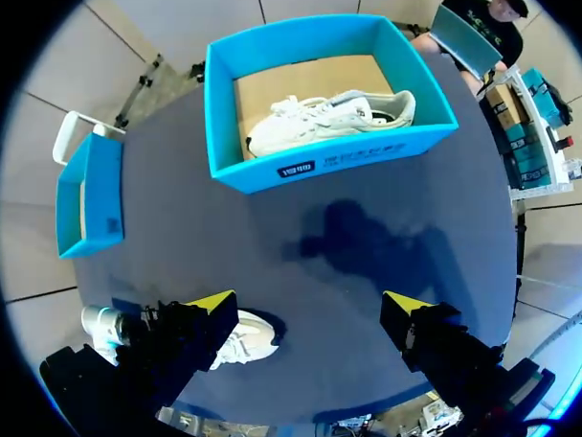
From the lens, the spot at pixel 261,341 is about 0.303 meters away.
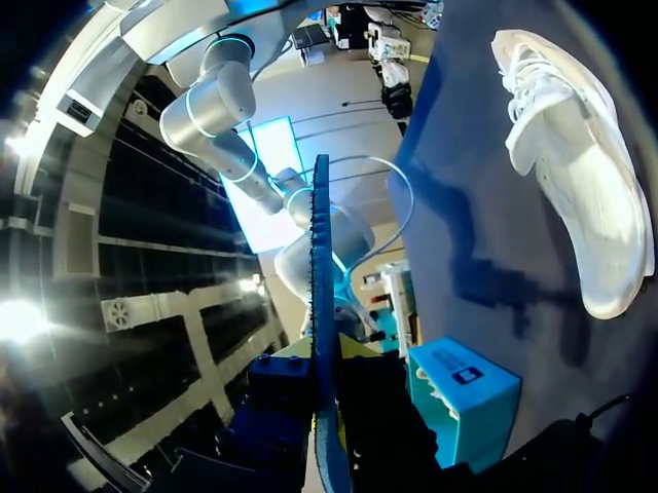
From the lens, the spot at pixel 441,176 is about 0.450 meters away.
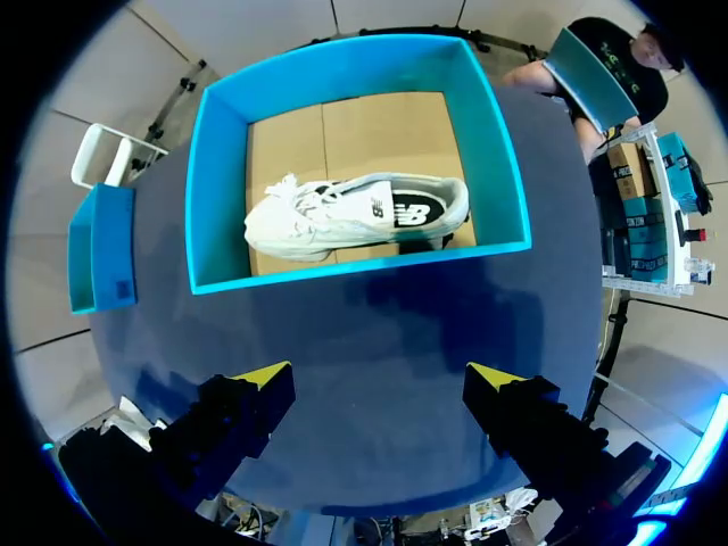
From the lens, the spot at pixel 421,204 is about 0.294 meters away.
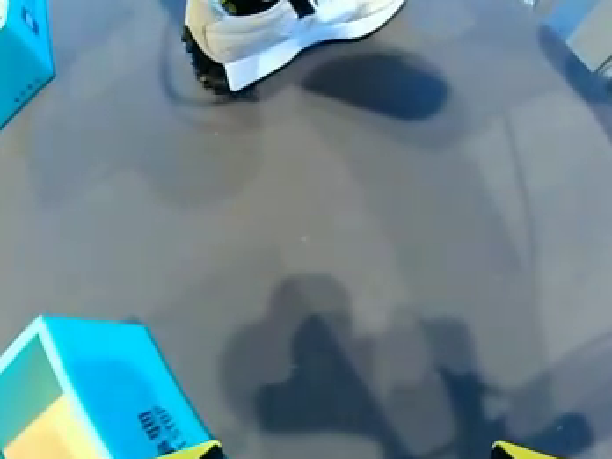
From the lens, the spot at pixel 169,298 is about 0.325 meters away.
